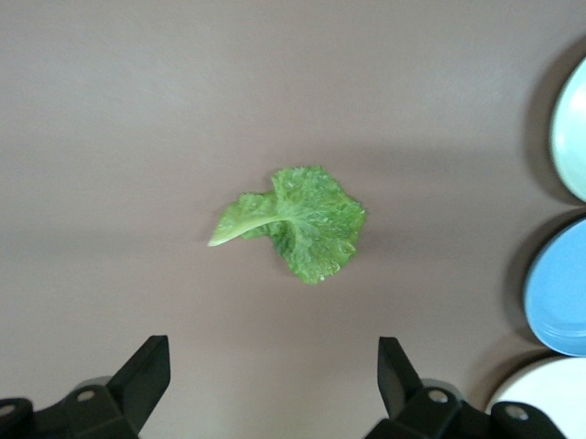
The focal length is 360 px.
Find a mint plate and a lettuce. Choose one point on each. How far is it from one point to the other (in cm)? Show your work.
Mint plate: at (572, 128), depth ≈ 38.5 cm
Lettuce: at (307, 220), depth ≈ 39.2 cm
Gap across the image ≈ 30.7 cm
Depth gap = 39.2 - 38.5 = 0.7 cm
Distance = √(gap across the image² + depth gap²) = √(30.7² + 0.7²) = 30.7 cm
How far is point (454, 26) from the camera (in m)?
0.359
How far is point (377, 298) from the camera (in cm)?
44.3
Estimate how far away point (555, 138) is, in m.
0.376
